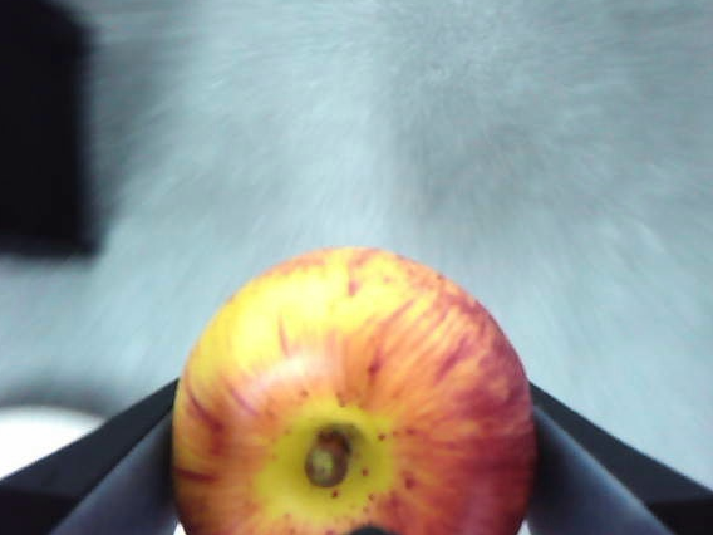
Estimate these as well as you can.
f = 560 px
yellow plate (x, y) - Yellow plate not visible
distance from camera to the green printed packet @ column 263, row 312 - Not in the image
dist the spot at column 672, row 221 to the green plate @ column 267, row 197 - Not in view
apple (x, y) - column 353, row 415
